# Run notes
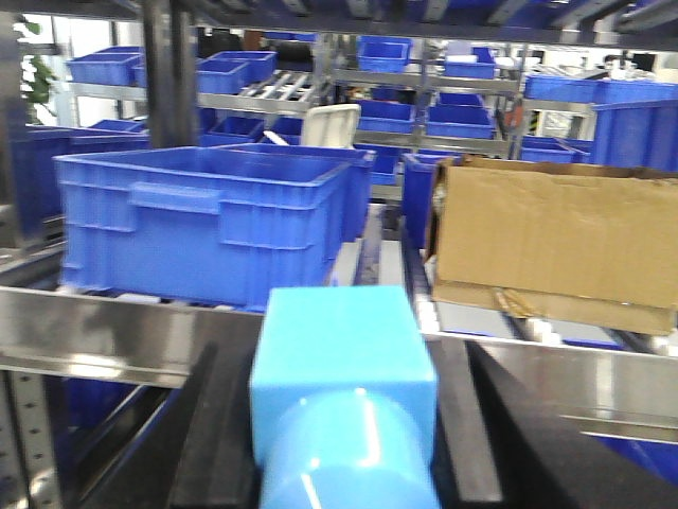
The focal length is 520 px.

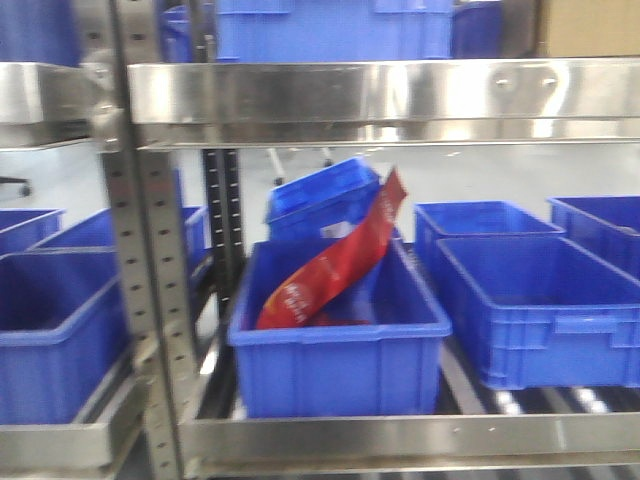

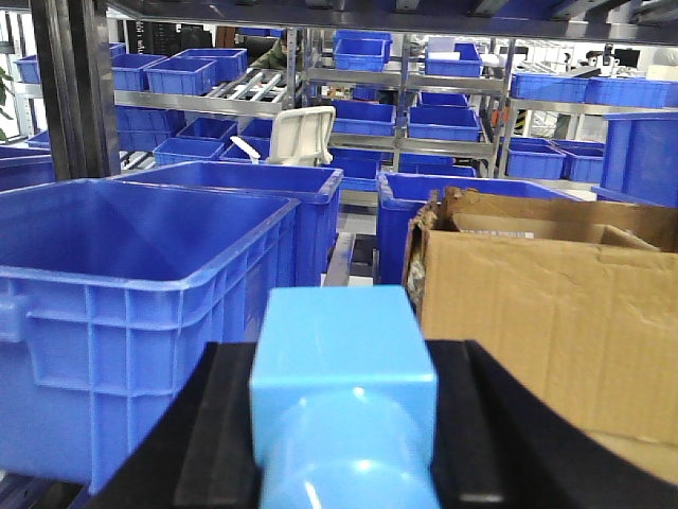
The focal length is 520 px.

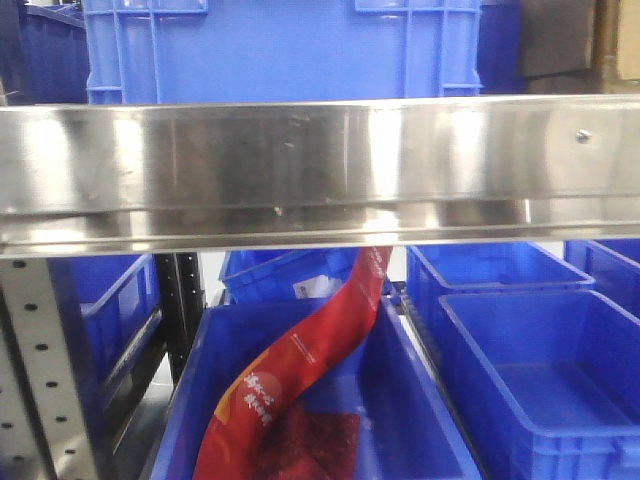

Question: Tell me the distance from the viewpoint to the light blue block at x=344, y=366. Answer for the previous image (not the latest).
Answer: 3.5 inches

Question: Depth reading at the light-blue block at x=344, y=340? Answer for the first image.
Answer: 3.7 inches

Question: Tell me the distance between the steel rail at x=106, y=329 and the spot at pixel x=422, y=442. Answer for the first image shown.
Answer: 21.9 inches

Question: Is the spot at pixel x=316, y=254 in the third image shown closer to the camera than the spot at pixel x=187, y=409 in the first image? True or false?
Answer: false

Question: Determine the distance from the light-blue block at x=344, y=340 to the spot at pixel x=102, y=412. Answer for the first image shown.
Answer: 53.7 inches

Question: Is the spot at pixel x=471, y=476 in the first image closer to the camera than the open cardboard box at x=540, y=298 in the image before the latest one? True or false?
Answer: true

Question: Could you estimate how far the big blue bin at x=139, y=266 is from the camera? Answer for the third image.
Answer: 29.8 inches

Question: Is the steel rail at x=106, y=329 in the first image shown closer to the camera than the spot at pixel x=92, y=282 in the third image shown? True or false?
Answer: false

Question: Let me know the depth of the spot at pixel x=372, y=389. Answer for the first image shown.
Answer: 3.4 inches

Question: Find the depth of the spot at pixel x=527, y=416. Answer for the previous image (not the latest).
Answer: 3.4 inches

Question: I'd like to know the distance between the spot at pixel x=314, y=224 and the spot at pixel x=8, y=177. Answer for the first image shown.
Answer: 18.7 inches

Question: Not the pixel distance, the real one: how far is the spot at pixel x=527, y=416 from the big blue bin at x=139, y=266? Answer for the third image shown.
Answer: 29.3 inches

